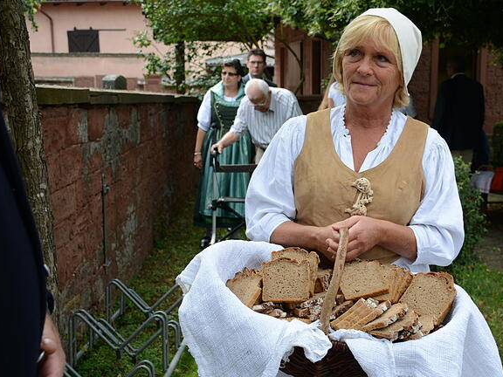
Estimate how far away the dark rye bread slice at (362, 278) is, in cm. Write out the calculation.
Opposite edges: (340, 283), (390, 283)
Real size ≈ 14.0 cm
Apparent size = 390 - 340 = 50 px
Focal length ≈ 670 px
Distance from the camera = focal length × real size / apparent size = 670 × 14.0 / 50 = 187.6 cm
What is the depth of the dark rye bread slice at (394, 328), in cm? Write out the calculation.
Opposite edges: (376, 337), (418, 315)
Real size ≈ 11.7 cm
Apparent size = √((418 - 376)² + (337 - 315)²) = 47 px
Distance from the camera = focal length × real size / apparent size = 670 × 11.7 / 47 = 166.8 cm
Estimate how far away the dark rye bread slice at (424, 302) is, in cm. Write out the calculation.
Opposite edges: (446, 272), (418, 315)
Real size ≈ 14.0 cm
Apparent size = √((446 - 418)² + (315 - 272)²) = 51 px
Distance from the camera = focal length × real size / apparent size = 670 × 14.0 / 51 = 183.9 cm
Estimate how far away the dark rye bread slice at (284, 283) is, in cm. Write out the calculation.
Opposite edges: (261, 280), (314, 280)
Real size ≈ 14.4 cm
Apparent size = 314 - 261 = 53 px
Distance from the camera = focal length × real size / apparent size = 670 × 14.4 / 53 = 182.0 cm
